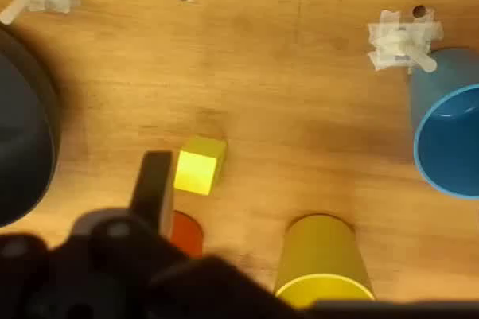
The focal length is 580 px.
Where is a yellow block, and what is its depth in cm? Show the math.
Location: (200, 164)
Edges: (193, 193), (205, 136)
Apparent span = sqrt((205 - 193)**2 + (193 - 136)**2) = 58 px
Actual span ~ 4.4 cm
Distance from the camera = focal length * actual span / apparent span = 580 * 4.4 / 58 = 44.0 cm
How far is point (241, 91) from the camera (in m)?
0.433
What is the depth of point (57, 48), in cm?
43.7
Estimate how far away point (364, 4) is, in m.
0.394
